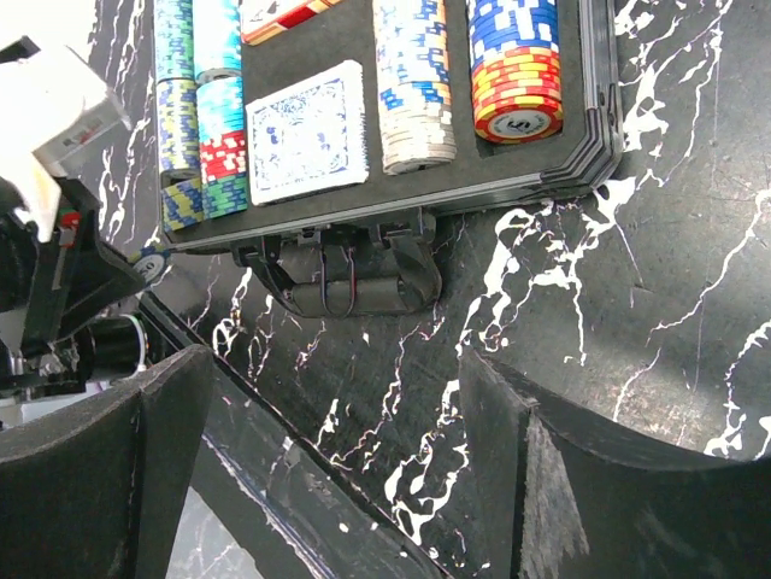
forward gap from the gripper tips along the gripper's axis to the case handle at (354, 278) ... 0.140 m
fingertips to the blue card deck at (310, 133) along approach axis ... 0.185 m
the blue card deck at (310, 133) lateral position vs fingertips ... 0.019 m to the left
left or right from the jaws to the chip rows at (415, 85) ... Right
the case handle at (354, 278) lateral offset from the fingertips ... 0.006 m to the right
